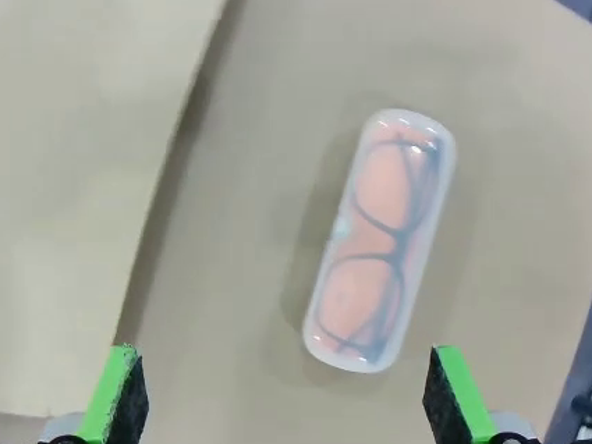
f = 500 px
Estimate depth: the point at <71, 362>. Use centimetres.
Somewhere near 25.3 centimetres.
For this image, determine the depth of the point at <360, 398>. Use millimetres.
It's roughly 317 millimetres from the lens.
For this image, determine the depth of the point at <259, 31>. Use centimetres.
Around 31.3 centimetres.
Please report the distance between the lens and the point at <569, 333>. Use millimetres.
It's roughly 338 millimetres from the lens.
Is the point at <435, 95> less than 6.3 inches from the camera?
no
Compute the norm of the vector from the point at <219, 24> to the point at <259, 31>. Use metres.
My estimate is 0.027 metres.
